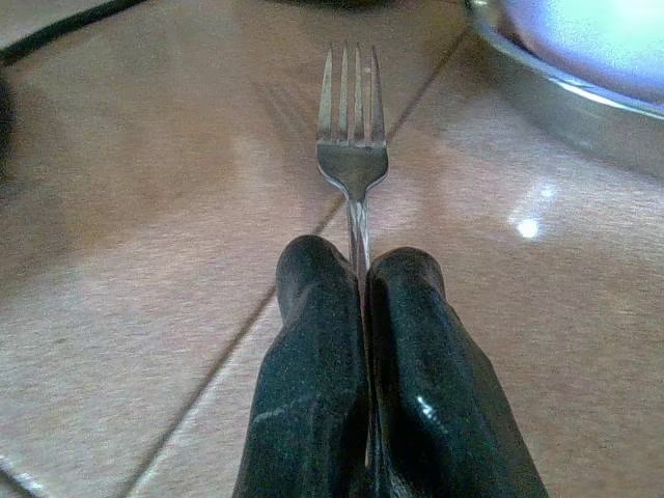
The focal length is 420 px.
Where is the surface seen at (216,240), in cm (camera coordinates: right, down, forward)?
(-3.8, -0.3, 13.2)

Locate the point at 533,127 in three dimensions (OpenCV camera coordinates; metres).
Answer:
(0.077, -0.048, 0.163)

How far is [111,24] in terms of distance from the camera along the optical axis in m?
0.227

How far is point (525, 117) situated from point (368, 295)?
117 millimetres

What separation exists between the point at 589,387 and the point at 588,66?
0.319 ft

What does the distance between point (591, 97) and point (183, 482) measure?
0.537ft

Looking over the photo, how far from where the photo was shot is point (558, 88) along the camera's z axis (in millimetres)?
149

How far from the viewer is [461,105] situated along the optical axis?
0.174 meters

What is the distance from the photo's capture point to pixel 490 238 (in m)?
0.131

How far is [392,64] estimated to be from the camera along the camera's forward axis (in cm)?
19.5

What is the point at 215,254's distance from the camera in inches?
5.07

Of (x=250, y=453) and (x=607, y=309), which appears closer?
(x=250, y=453)

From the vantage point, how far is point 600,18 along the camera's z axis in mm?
119

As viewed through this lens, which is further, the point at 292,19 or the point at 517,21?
the point at 292,19

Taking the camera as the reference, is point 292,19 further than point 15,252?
Yes

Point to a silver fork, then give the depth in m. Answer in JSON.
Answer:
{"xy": [353, 156], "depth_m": 0.141}

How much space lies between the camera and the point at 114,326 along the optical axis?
11.5cm

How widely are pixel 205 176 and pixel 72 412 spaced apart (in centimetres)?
8.4
